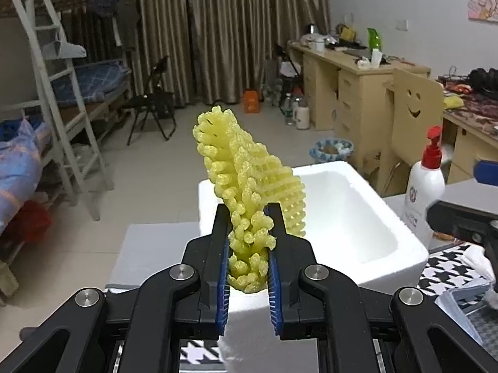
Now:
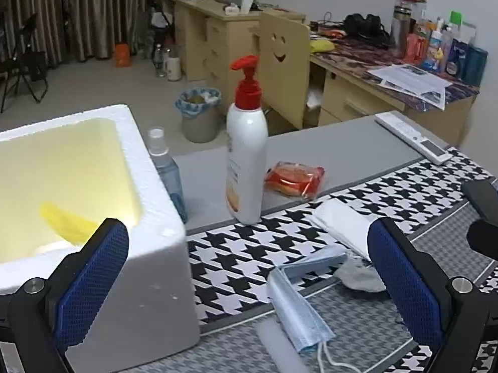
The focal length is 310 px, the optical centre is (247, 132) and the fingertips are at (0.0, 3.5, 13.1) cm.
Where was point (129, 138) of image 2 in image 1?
[362, 188]
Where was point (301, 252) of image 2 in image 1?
[455, 284]
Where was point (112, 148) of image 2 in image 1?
[342, 194]
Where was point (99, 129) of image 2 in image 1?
[325, 178]
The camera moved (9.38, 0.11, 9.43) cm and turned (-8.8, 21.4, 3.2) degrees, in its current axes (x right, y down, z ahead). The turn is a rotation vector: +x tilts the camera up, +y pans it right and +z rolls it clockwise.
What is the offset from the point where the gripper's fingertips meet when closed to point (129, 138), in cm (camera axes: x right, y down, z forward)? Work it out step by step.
Match in image 1: (362, 188)
Lens distortion: too large to triangulate
Estimated depth ≈ 22.9 cm
Right of the camera ≈ -9.2 cm
Down from the camera ≈ 0.5 cm
Offset = (right, down, depth) - fingertips = (-9.2, 0.5, 22.9) - (0.0, 3.5, 13.1) = (-9.2, -3.0, 9.8) cm
Between the fingers? no
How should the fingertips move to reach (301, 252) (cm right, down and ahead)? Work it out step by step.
Match in image 1: (455, 284)
Lens distortion: too large to triangulate
Estimated depth ≈ 33.4 cm
Right of the camera ≈ 6.2 cm
Down from the camera ≈ 13.8 cm
Offset = (right, down, depth) - fingertips = (6.2, 13.8, 33.4) - (0.0, 3.5, 13.1) = (6.2, 10.3, 20.3) cm
Between the fingers? no
